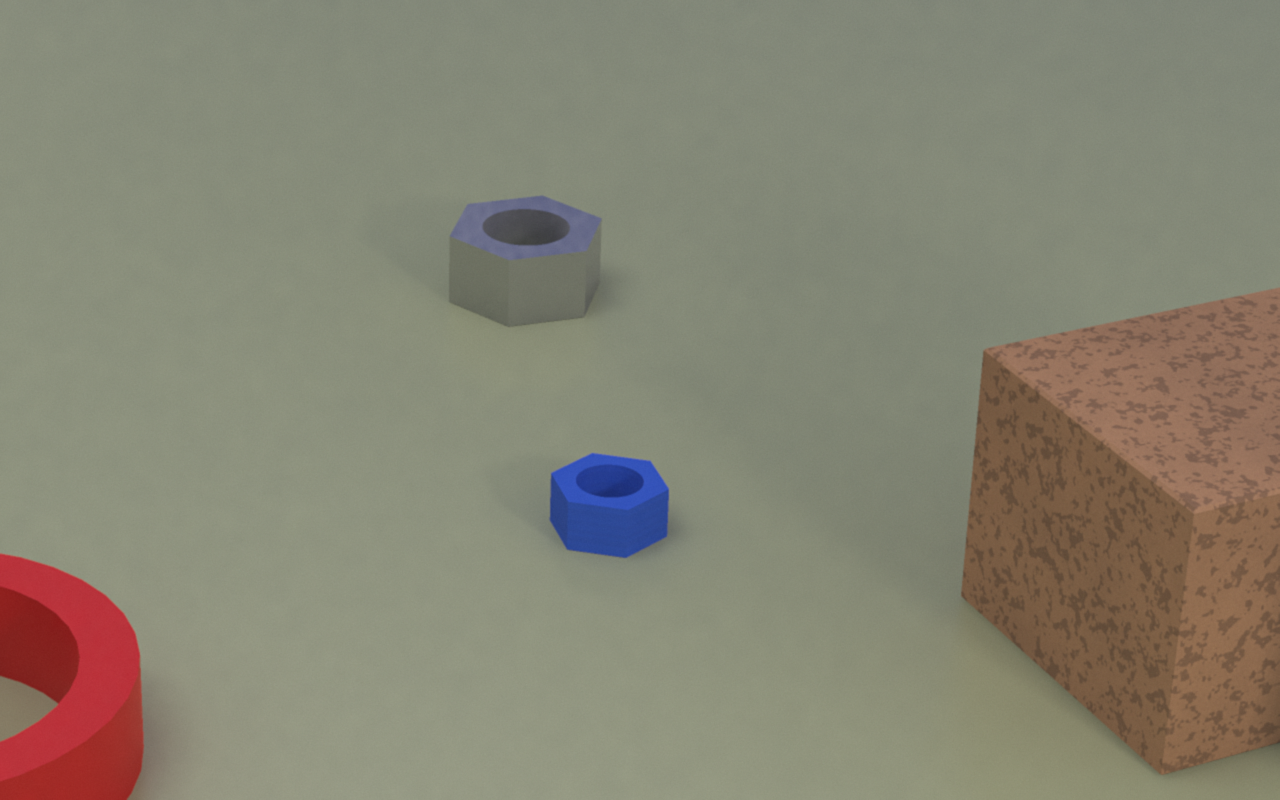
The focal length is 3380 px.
**How far is the nut at [609, 505] from me, looking through this camera? Write numbers in words.**
eighty-one centimetres

**Which is nearer in depth, point [975, 383] or point [1274, 377]?**
point [1274, 377]

**Relative to point [1182, 626], how far back does point [1214, 291] sit? Write numbers in words.**
twenty-four centimetres

**What's the z-distance of point [995, 495] from the camera? Write numbers in words.**
seventy-eight centimetres

